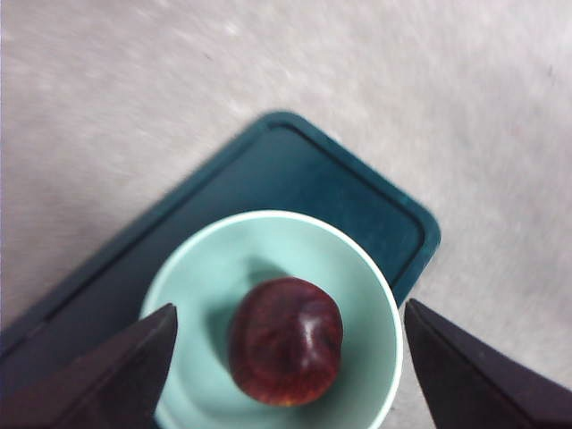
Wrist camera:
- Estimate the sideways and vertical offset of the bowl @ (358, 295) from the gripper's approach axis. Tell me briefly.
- Move 3.5 cm right and 4.9 cm down.
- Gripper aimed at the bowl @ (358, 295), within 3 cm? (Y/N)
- N
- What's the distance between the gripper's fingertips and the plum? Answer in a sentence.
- From the fingertips, the distance to the plum comes to 7.5 cm.
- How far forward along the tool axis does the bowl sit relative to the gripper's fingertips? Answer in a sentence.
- The bowl lies ahead of the gripper tips, along the gripper axis, by 8.9 cm.
